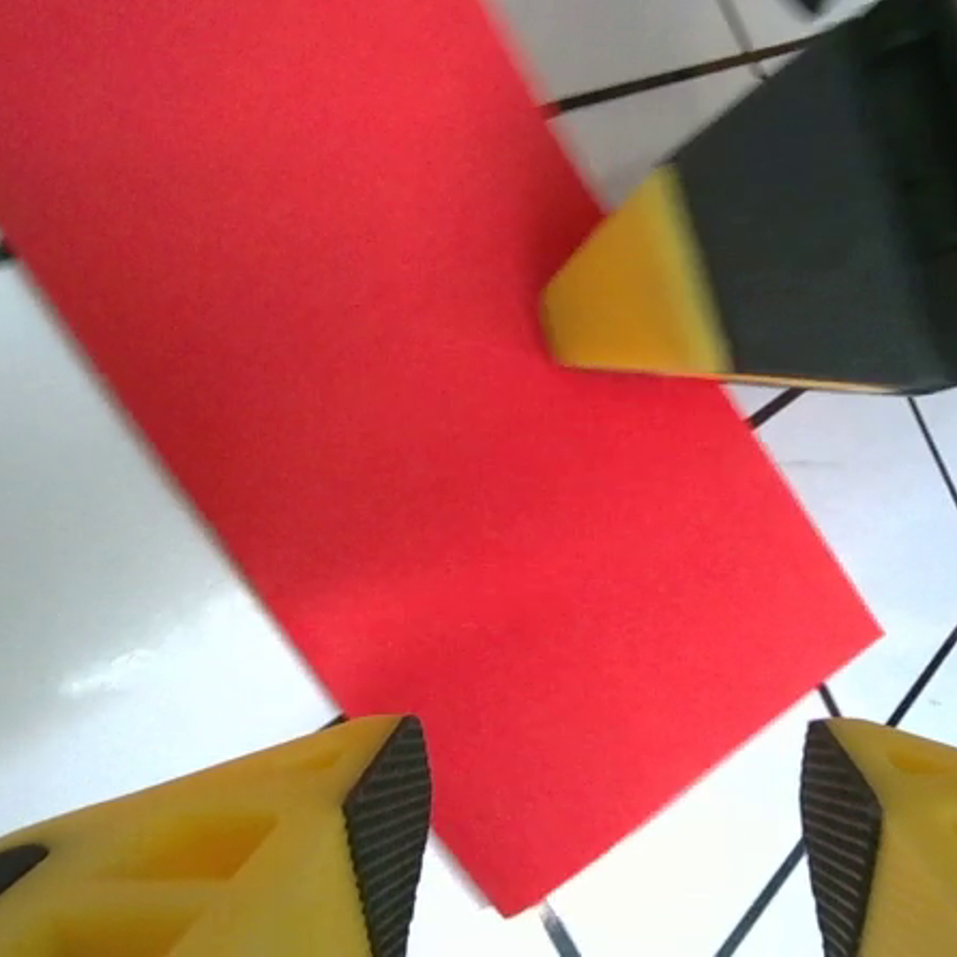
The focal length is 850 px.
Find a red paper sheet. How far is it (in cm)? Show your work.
Location: (260, 151)
Opposite edges: (174, 474), (585, 189)
Apparent size = sqrt((585 - 174)^2 + (474 - 189)^2) = 500 px
Actual size: about 9.6 cm
Distance from the camera = focal length * actual size / apparent size = 850 * 9.6 / 500 = 16.3 cm
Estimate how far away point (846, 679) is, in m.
0.245
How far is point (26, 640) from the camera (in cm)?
13.2
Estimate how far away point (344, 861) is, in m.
0.069
